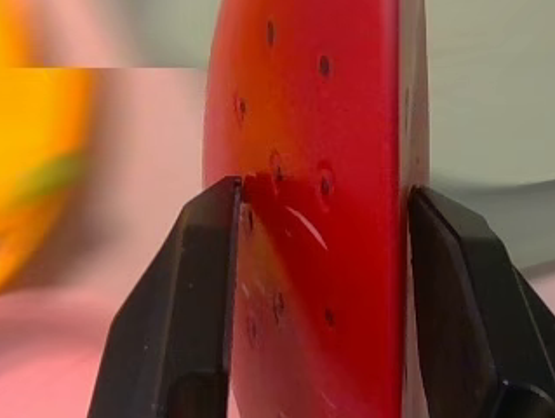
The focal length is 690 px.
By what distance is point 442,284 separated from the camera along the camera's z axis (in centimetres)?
10.2

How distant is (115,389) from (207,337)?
0.01 meters

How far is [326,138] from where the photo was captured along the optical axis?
0.353 feet

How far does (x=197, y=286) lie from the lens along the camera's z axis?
0.09 meters

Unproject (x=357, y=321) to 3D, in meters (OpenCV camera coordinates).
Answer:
(0.012, 0.017, 0.109)

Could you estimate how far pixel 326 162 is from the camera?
0.11 metres

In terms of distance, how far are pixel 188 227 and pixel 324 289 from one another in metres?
0.03

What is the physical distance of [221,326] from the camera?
8.7 cm

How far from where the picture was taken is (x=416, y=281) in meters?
0.11

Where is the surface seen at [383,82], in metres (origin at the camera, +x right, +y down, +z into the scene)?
(0.015, -0.017, 0.094)

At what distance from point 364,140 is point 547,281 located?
0.360ft

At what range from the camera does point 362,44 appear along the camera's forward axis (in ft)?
0.32

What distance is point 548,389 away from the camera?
81mm

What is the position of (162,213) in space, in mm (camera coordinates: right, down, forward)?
(-39, 1, 231)

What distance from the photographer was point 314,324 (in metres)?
0.12
